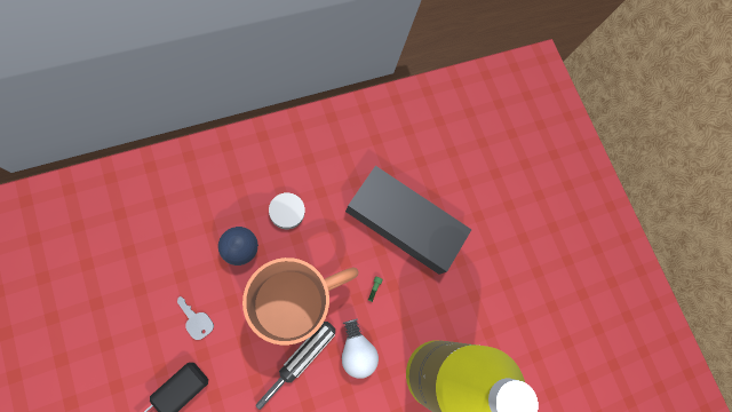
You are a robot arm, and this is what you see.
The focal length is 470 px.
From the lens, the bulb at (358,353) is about 17.9 inches away.
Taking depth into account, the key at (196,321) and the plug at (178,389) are 2.6 inches apart.
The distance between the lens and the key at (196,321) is 18.5 inches.
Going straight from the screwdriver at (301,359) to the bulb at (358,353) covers 2.3 inches.
